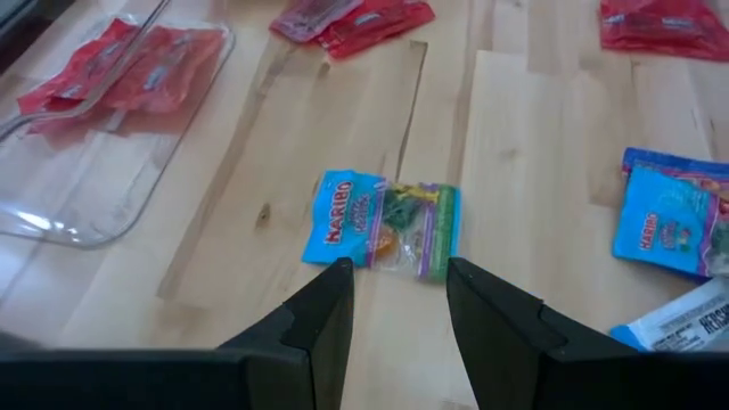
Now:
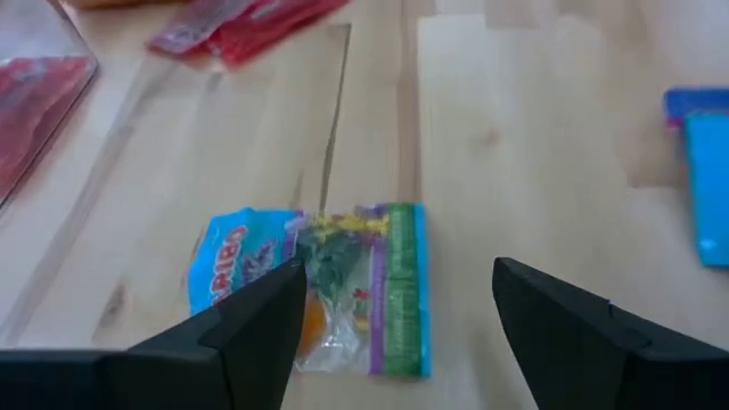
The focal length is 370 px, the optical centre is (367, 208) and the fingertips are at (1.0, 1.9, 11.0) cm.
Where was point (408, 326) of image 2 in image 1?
[444, 255]
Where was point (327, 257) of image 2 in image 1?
[400, 210]
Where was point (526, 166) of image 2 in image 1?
[530, 178]
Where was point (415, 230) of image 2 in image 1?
[454, 203]
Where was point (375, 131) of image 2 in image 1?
[436, 133]
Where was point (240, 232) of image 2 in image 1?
[348, 185]
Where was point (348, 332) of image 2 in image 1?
[410, 252]
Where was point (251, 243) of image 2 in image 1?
[355, 192]
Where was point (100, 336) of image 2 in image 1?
[257, 232]
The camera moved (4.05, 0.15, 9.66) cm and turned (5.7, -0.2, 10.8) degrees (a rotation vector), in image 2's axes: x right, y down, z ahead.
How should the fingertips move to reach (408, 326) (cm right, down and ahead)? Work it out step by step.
Same point in image 1: (444, 255)
Lens distortion: small
Without the rotation = (444, 255) rotated by (-5.7, 0.2, -10.8) degrees = (458, 277)
Shift in x = 458 - 408 = 50 px
Pixels from centre = 458 - 367 = 91 px
Depth = (focal length · move right - pixels from centre · move ahead) / shift = (370 · 4.05 - 91 · 9.66) / 50 = (1498.5 - 879.06) / 50 = 619.44 / 50 = 12.4 cm
Right of the camera = (x - centre x) · depth / focal length = (408 - 367) · 12.4 / 370 = 1.4 cm
Down from the camera = (y - centre y) · depth / focal length = (326 - 208) · 12.4 / 370 = 4.0 cm
Offset = (right, down, depth) - fingertips = (1.4, 4.0, 12.4) - (1.0, 1.9, 11.0) = (0.4, 2.1, 1.4) cm
Between the fingers? no
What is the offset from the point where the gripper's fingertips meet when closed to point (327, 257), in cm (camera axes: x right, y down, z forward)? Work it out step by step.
Same point in image 1: (400, 210)
Lens distortion: small
Without the rotation = (400, 210) rotated by (-5.7, 0.2, -10.8) degrees = (405, 240)
Shift in x = 405 - 327 = 78 px
Pixels from centre = 405 - 367 = 38 px
Depth = (focal length · move right - pixels from centre · move ahead) / shift = (370 · 4.05 - 38 · 9.66) / 78 = (1498.5 - 367.08) / 78 = 1131.42 / 78 = 14.5 cm
Right of the camera = (x - centre x) · depth / focal length = (327 - 367) · 14.5 / 370 = -1.6 cm
Down from the camera = (y - centre y) · depth / focal length = (257 - 208) · 14.5 / 370 = 1.9 cm
Offset = (right, down, depth) - fingertips = (-1.6, 1.9, 14.5) - (1.0, 1.9, 11.0) = (-2.6, 0.0, 3.5) cm
Between the fingers? no
